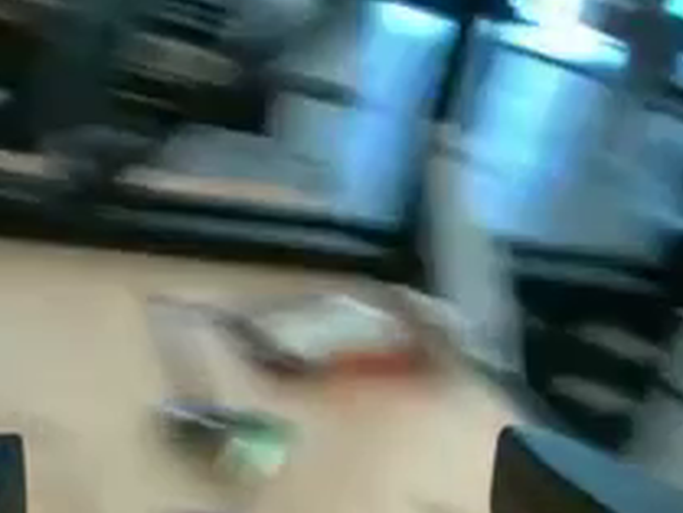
Judge whether the point at (109,66) lies more than 19 cm away from the camera.
Options: Yes | No
Yes

Of the two, the point at (606,361) and the point at (138,370), which one is farther back?
Options: the point at (606,361) | the point at (138,370)
the point at (606,361)

Give me the range from the camera to the point at (390,187).
Options: 43.0 cm | 16.7 cm | 69.2 cm | 26.8 cm
69.2 cm

which of the point at (681,253) and the point at (129,253) does the camera see from farther away
Options: the point at (129,253) | the point at (681,253)
the point at (681,253)

Any idea how far the point at (109,66) is from the point at (681,253)?
Options: 57.5 cm | 225.2 cm | 113.8 cm | 445.9 cm
57.5 cm

Work out how far the point at (168,227) is from the camera's viewpoint.
Options: 231.5 cm | 439.4 cm | 64.3 cm | 122.0 cm
64.3 cm

